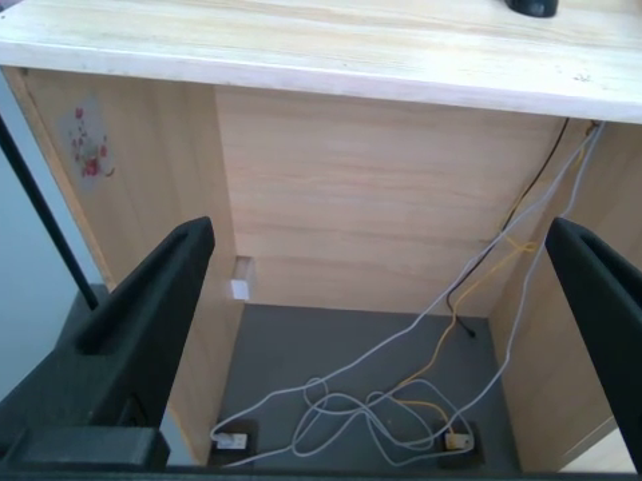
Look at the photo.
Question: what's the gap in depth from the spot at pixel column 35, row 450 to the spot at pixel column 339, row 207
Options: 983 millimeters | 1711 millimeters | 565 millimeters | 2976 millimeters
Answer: 983 millimeters

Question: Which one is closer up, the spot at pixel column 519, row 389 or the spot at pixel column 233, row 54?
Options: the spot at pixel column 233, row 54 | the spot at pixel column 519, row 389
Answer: the spot at pixel column 233, row 54

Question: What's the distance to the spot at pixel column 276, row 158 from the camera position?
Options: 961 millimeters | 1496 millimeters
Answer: 961 millimeters

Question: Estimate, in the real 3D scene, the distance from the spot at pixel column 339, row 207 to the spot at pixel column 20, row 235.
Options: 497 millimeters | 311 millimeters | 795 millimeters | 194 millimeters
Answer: 795 millimeters

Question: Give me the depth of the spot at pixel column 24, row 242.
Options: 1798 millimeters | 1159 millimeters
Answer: 1159 millimeters

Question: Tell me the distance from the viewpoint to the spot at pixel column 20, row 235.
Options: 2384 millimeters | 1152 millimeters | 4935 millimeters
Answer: 1152 millimeters

